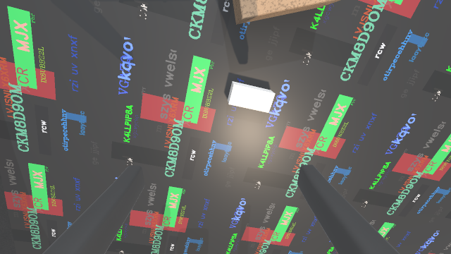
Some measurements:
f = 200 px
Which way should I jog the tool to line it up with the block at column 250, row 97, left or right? right
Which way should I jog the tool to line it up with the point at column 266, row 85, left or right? right
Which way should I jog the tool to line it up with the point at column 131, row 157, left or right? left
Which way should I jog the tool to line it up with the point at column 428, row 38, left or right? right
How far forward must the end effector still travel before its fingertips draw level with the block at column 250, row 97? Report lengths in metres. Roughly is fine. 0.11 m
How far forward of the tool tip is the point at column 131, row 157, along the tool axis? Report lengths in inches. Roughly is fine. 5 in
